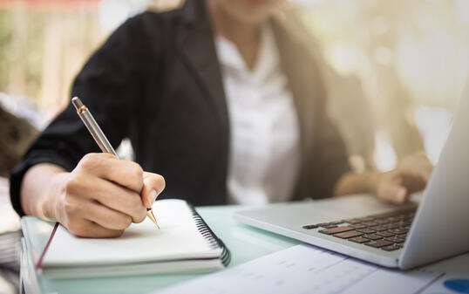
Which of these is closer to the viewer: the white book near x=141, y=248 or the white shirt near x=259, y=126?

the white book

